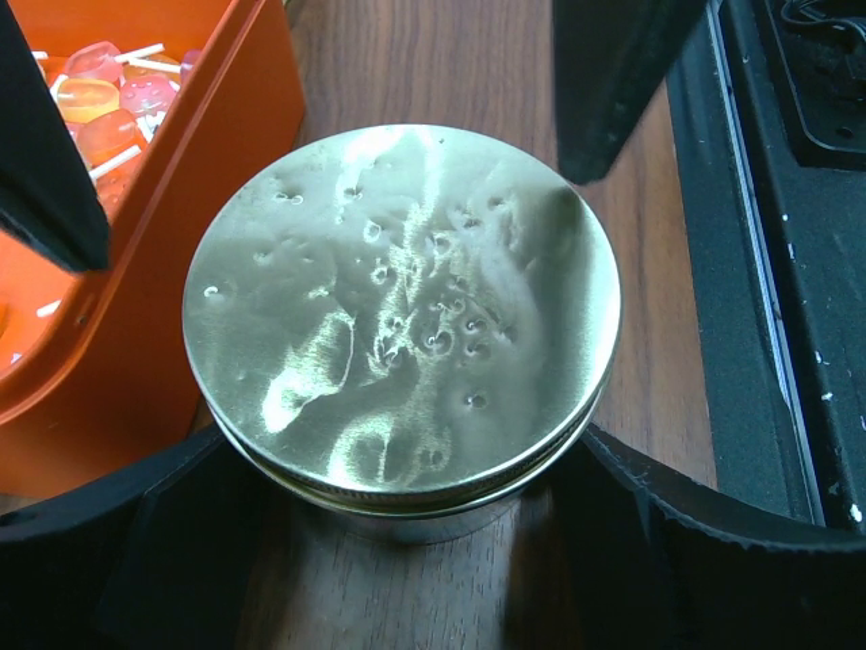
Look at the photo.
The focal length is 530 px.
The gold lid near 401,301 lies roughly 2.4 inches from the fingertips.
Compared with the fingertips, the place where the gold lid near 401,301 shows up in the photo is higher.
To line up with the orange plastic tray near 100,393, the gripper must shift left.
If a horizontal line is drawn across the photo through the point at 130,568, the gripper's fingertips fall above it.
